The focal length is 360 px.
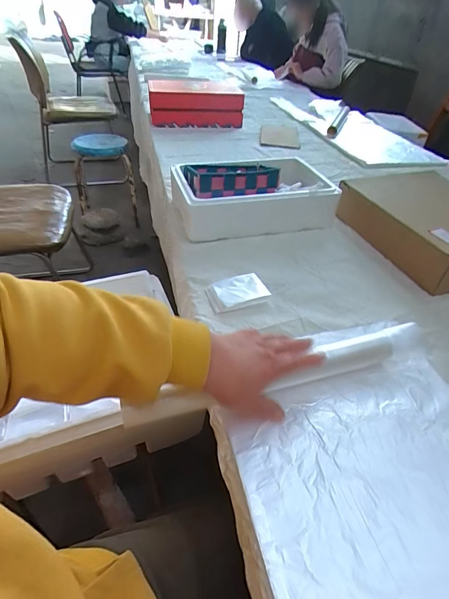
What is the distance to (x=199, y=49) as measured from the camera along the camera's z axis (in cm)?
238.3

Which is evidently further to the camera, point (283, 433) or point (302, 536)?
point (283, 433)

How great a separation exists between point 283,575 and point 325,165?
983mm

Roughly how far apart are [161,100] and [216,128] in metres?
0.196

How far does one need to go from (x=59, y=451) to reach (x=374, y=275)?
574 millimetres

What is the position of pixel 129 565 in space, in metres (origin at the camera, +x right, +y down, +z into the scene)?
(-0.089, 0.250, 0.338)

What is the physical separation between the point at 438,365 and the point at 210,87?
1067 mm

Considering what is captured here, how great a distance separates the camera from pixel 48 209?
1.144 m

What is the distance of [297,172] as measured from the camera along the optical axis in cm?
84.1

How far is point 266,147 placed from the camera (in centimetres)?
110.1

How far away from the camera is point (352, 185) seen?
743 mm

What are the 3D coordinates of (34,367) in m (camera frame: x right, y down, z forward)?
(-0.156, 0.056, 0.295)

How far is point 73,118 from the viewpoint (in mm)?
1830

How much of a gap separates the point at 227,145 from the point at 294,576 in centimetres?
111.5

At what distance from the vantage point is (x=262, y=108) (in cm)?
140.2

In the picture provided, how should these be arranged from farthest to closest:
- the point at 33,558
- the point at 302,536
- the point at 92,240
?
the point at 92,240, the point at 302,536, the point at 33,558

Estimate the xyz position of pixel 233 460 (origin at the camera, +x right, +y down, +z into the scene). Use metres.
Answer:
(0.010, 0.178, 0.399)

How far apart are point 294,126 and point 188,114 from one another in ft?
1.234

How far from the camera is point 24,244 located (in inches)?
40.31

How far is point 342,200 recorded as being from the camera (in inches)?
29.40

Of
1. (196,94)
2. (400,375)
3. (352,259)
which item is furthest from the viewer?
(196,94)

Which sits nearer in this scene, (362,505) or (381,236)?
(362,505)
